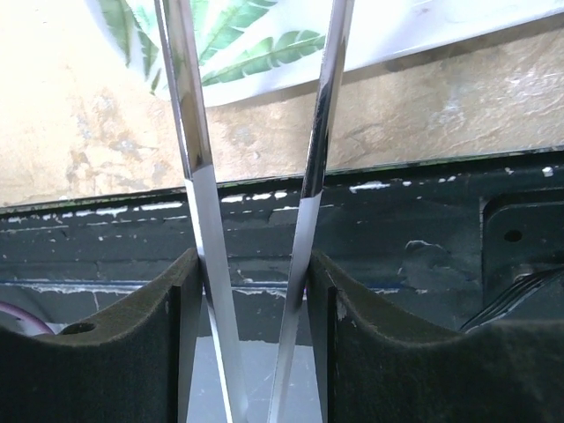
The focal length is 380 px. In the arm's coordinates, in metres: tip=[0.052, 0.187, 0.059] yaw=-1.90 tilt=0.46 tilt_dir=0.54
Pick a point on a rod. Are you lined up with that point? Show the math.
Rod: at (336, 43)
Going straight down, the gripper lands at: (291, 195)
Offset right in the picture: about 0.019 m
Offset up in the picture: about 0.075 m
Picture right, in the arm's axes = (cos(yaw), sin(yaw)) = (cos(-1.90), sin(-1.90)) = (-0.323, -0.946)
Picture up, in the arm's axes = (-sin(yaw), cos(yaw)) = (0.946, -0.323)
Move = offset right * picture right + offset up * picture up = 0.019 * (-0.323, -0.946) + 0.075 * (0.946, -0.323) = (0.065, -0.042) m
Goal = tip + move = (0.052, 0.187) + (0.065, -0.042) = (0.117, 0.145) m
Distance to move = sqrt(0.065^2 + (-0.042)^2) = 0.077 m
Lined up (within 0.02 m)? 0.077 >= 0.02, so no
